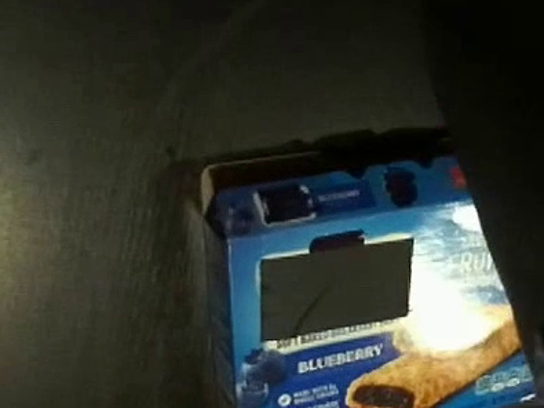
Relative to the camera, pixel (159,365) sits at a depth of 0.556 metres.
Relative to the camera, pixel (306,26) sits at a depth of 0.523 metres.
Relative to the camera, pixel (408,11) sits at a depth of 0.539 metres.
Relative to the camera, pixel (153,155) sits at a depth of 0.517 metres.
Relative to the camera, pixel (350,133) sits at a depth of 0.552 metres.
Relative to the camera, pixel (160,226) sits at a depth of 0.531 metres.
